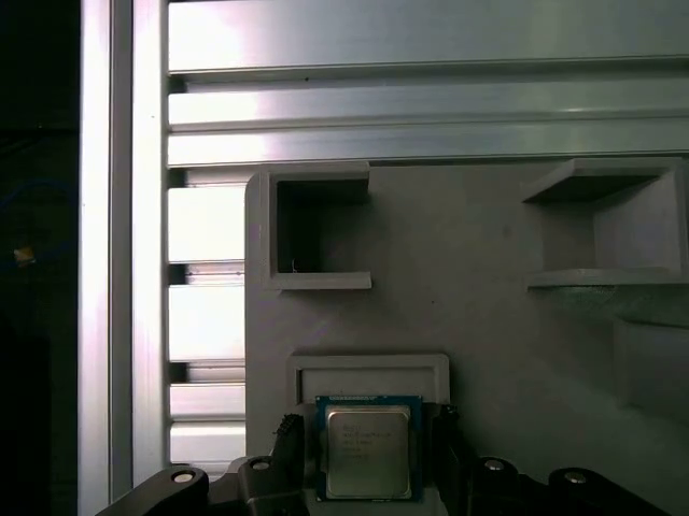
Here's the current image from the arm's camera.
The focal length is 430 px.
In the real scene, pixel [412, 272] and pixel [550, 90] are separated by 3.8 in, point to point.
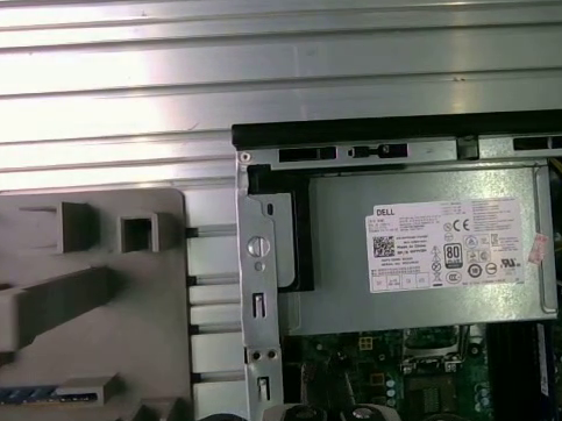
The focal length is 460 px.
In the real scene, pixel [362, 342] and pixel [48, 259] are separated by 10.3 in, point to point.
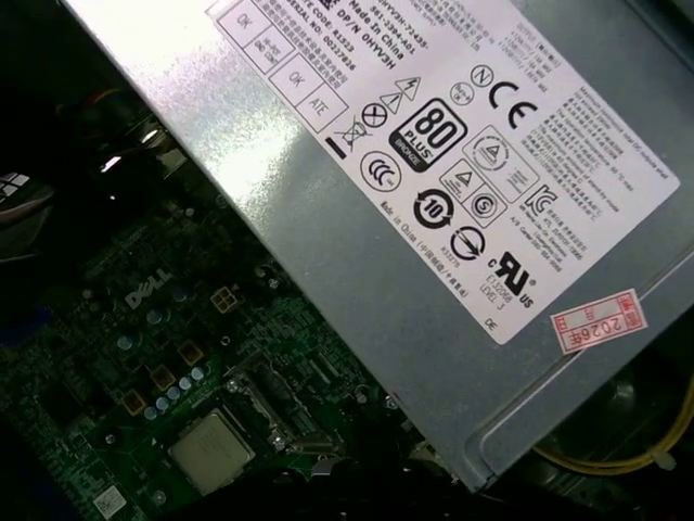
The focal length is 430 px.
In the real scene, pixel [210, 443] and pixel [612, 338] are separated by 7.4 in, point to point.
